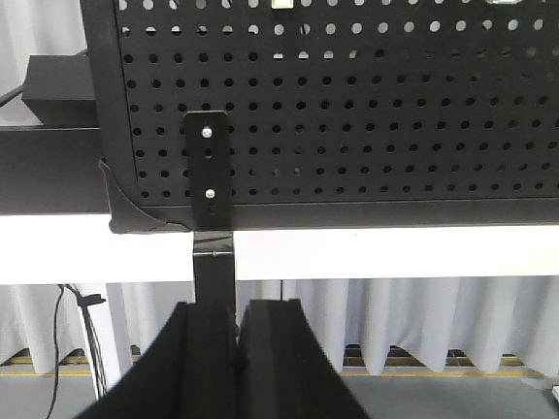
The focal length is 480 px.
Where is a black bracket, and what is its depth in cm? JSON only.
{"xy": [206, 128], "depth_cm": 32.9}
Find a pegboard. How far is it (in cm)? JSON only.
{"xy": [357, 101], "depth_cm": 32.2}
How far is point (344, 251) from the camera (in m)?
0.362
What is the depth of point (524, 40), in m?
0.305
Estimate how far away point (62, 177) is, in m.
0.383
